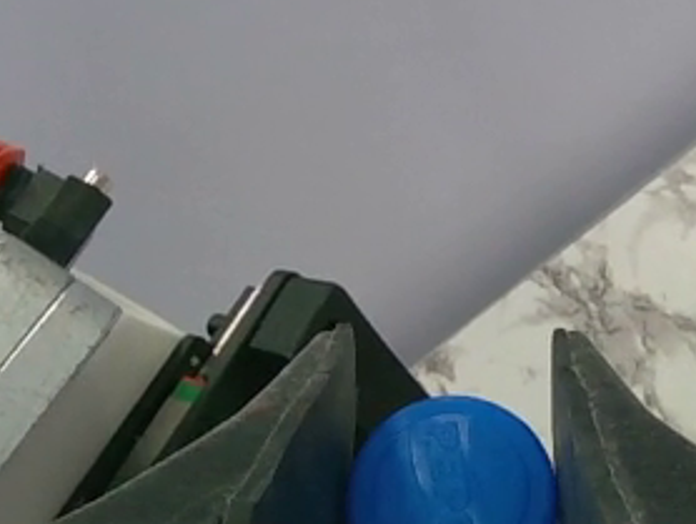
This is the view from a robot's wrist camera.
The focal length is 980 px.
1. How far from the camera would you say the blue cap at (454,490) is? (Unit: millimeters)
133
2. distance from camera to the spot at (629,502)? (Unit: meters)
0.081
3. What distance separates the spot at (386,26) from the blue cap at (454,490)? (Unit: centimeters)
61.2
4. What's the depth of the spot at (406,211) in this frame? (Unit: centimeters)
78.7
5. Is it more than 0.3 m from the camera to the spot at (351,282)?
yes
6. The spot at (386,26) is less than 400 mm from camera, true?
no
